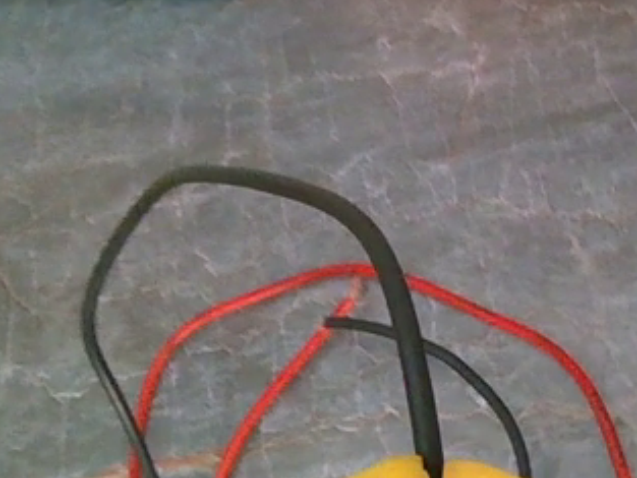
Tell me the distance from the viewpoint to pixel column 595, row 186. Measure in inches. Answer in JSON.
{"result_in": 8.5}
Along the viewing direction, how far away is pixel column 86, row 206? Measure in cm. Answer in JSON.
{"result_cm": 28.9}
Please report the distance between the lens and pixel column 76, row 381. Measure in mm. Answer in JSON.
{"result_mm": 266}
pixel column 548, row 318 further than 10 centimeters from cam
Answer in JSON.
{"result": true}
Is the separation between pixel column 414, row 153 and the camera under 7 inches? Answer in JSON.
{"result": false}
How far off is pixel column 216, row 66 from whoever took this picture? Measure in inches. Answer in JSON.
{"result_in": 11.3}
